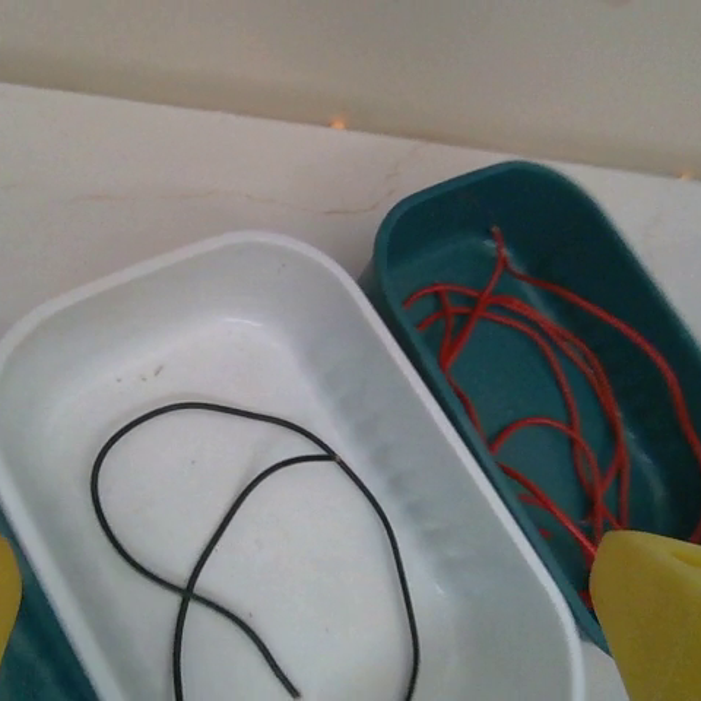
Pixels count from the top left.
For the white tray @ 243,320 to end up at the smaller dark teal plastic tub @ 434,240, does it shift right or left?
right
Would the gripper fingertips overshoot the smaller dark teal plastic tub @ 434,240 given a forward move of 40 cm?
yep
